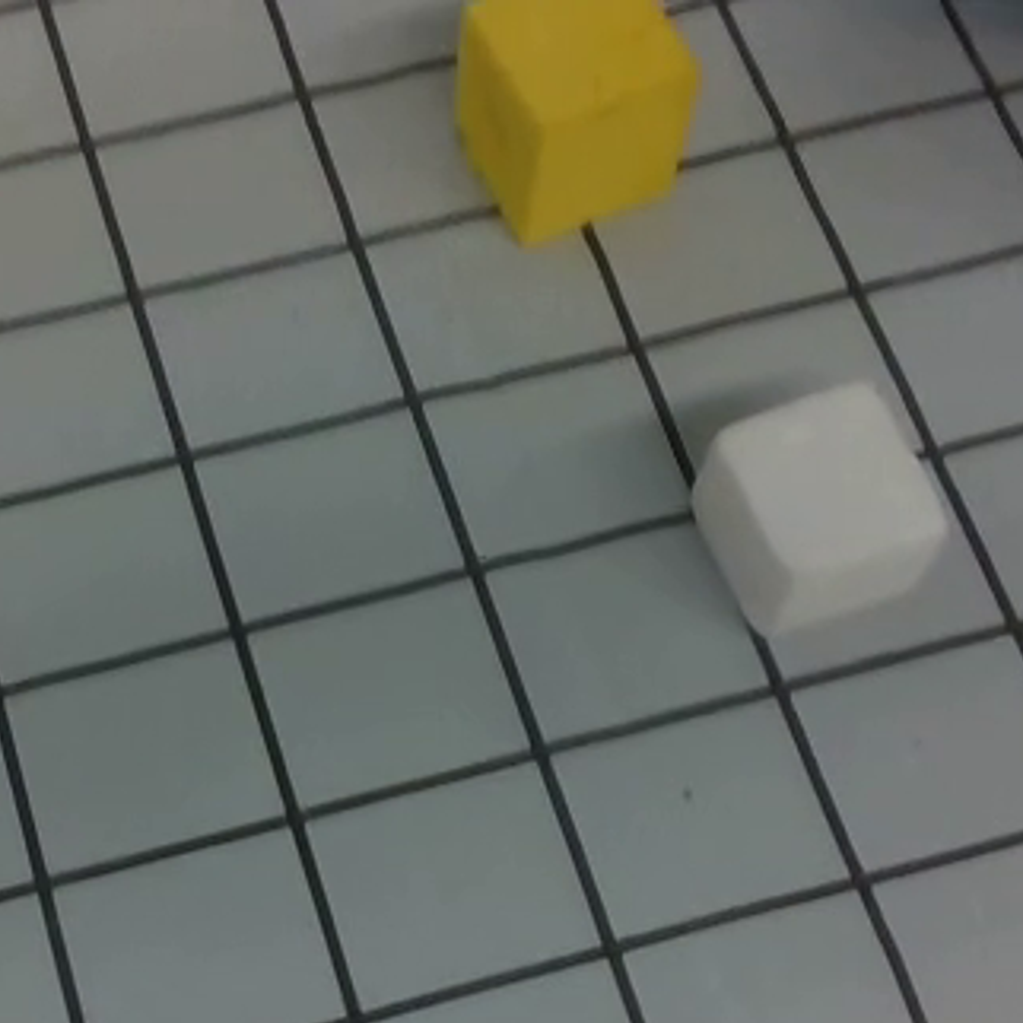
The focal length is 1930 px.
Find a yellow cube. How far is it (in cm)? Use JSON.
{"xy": [576, 87], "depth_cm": 43.2}
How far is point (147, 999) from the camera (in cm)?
37.7
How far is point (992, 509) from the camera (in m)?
0.432
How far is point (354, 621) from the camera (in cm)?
41.4
